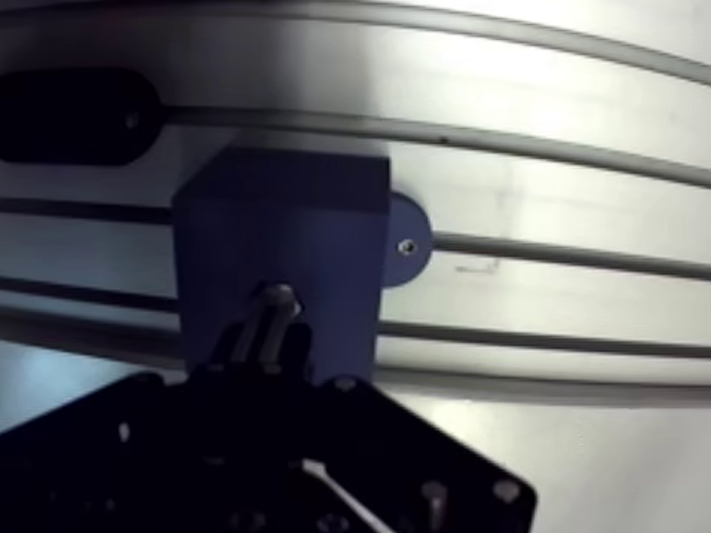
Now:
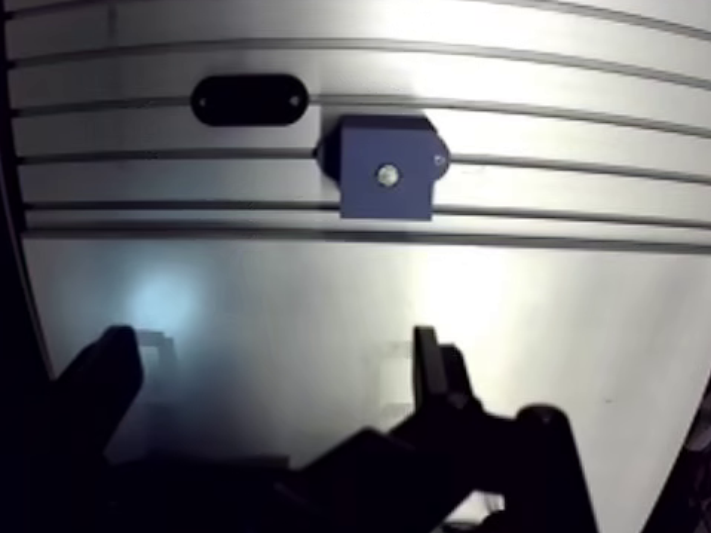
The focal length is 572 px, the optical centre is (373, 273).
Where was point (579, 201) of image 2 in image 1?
[658, 324]
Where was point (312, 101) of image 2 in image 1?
[170, 120]
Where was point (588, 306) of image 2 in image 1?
[639, 478]
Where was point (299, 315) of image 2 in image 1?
hidden
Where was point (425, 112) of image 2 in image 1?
[388, 148]
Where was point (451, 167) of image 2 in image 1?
[435, 258]
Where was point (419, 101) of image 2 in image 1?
[378, 127]
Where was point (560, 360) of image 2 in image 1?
out of view
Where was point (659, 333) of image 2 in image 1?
out of view
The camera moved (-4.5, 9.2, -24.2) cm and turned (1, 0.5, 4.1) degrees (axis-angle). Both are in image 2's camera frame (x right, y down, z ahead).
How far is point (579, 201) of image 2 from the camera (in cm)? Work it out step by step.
In image 1: (658, 324)
Lens distortion: too large to triangulate
Depth by eye: about 52.6 cm
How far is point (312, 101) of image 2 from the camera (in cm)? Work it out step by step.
In image 1: (170, 120)
Lens distortion: too large to triangulate
Depth by eye: about 48.4 cm
